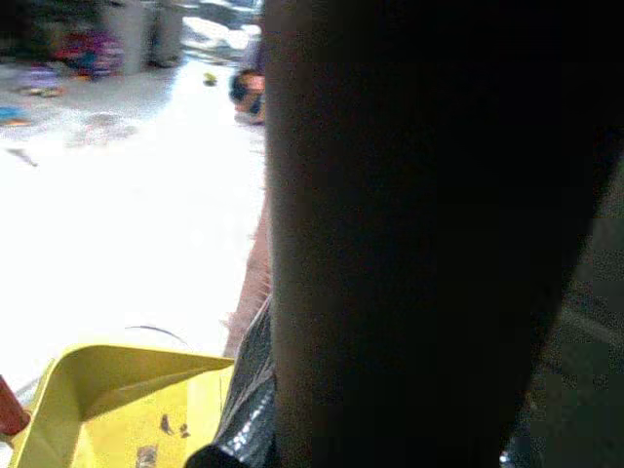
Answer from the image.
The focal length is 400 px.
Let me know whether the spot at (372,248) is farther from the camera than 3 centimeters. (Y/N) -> Y.
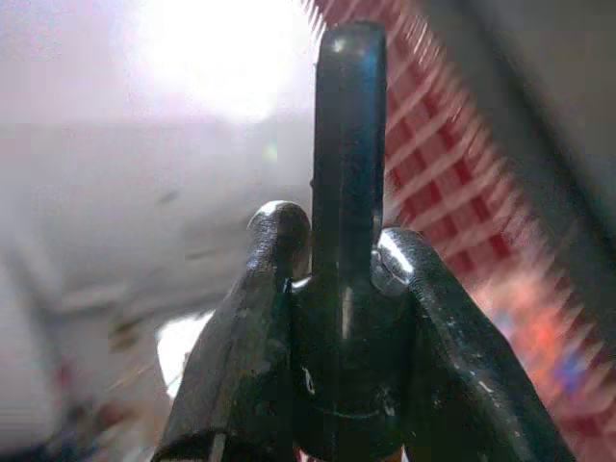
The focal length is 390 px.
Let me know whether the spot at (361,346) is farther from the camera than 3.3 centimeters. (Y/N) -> Y.
